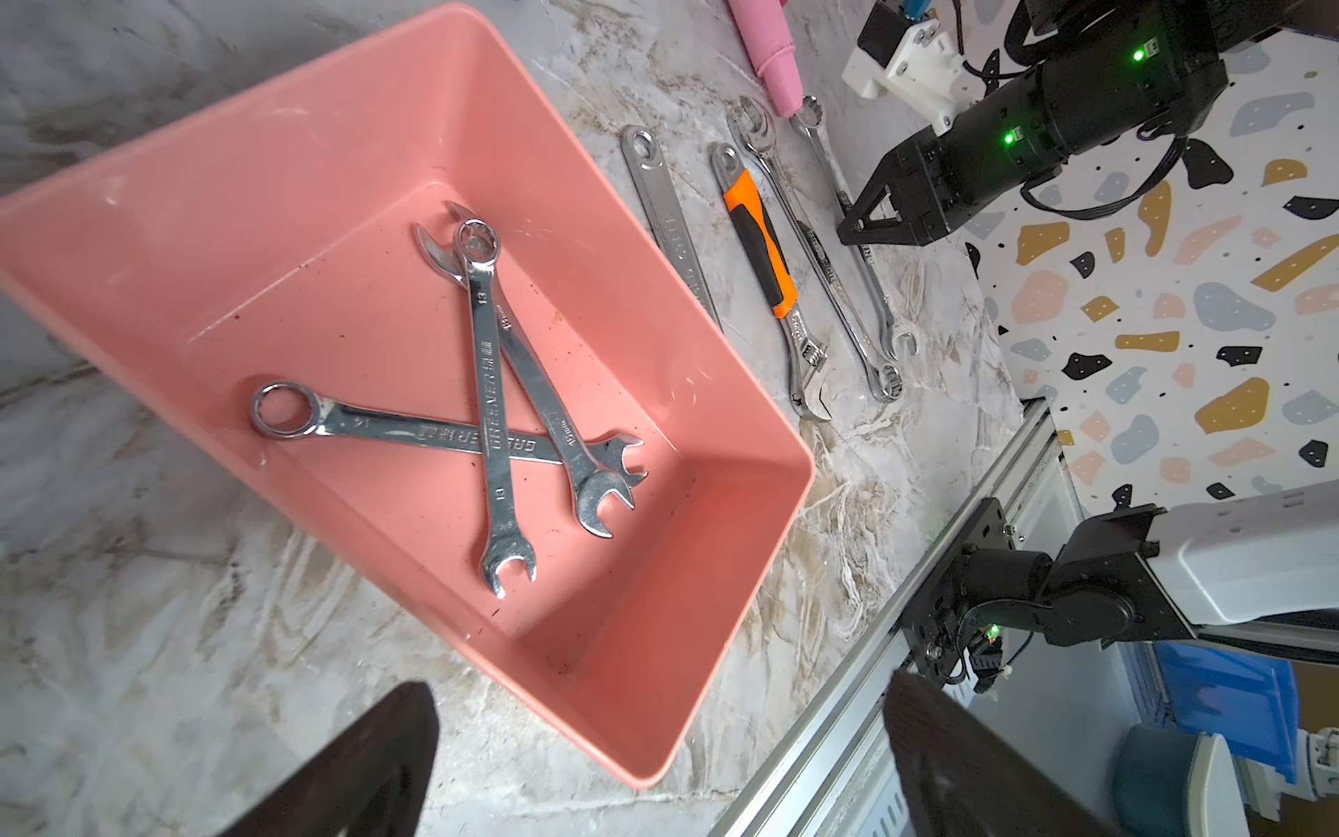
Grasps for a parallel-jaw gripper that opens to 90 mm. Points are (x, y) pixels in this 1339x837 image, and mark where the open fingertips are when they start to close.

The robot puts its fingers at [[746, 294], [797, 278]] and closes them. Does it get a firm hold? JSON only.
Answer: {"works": true}

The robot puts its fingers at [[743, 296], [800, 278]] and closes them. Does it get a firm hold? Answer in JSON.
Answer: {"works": true}

